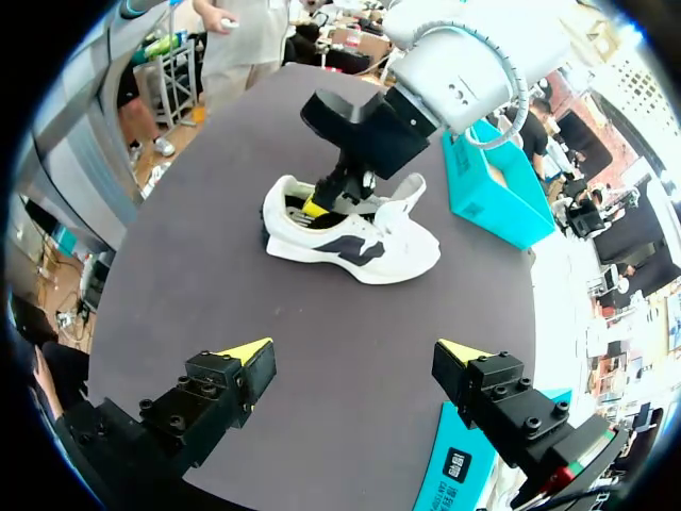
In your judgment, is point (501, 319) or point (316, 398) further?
point (501, 319)

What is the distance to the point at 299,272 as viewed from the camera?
335 mm

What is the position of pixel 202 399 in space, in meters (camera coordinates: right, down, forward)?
(-0.050, 0.045, 0.050)

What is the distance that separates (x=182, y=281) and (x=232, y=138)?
1.089 feet

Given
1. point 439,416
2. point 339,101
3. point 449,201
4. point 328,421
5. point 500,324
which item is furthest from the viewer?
point 449,201

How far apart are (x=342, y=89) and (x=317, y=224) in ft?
2.030

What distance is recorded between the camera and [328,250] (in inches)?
11.91

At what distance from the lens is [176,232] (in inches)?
11.43

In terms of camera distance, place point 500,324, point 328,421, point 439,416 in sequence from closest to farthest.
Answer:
point 328,421
point 439,416
point 500,324

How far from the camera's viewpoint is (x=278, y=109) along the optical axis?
47.3 cm

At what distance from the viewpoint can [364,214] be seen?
0.928 ft

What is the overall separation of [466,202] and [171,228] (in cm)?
59.4

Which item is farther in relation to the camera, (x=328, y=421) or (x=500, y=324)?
(x=500, y=324)

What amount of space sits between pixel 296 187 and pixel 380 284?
200 mm

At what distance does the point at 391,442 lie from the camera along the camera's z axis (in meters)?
0.268

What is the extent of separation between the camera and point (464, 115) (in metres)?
0.141

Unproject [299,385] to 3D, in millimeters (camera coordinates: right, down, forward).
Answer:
(-78, 173, 272)

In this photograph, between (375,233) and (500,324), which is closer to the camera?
(375,233)

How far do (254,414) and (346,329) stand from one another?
0.190m

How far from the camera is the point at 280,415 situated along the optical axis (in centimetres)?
24.6

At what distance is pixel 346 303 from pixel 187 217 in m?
0.314

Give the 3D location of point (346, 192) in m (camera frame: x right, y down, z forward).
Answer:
(-0.008, -0.062, 0.194)

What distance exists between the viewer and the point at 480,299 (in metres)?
0.420
